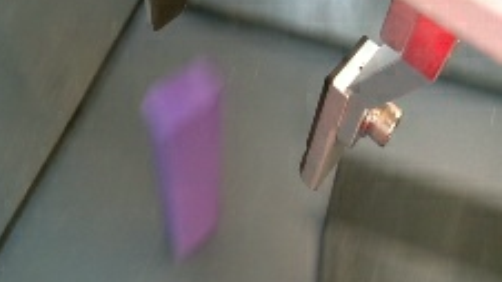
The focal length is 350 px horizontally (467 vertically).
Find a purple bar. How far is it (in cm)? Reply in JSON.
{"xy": [181, 112], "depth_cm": 16.0}
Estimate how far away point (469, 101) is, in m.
0.304
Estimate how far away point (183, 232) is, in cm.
21.7
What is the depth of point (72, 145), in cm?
27.7
